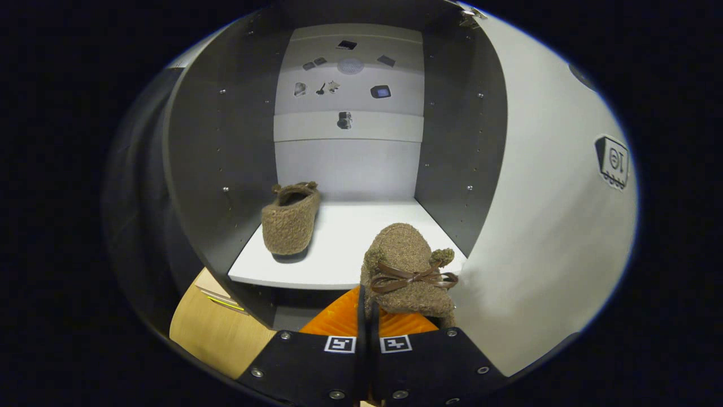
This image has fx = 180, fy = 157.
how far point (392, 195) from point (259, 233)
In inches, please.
12.7 inches

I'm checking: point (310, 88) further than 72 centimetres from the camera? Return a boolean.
false

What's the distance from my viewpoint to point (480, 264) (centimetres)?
18.0 centimetres

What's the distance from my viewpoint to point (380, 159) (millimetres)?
414 millimetres

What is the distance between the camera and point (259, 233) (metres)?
0.288 metres

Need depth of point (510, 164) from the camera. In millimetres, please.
134 millimetres

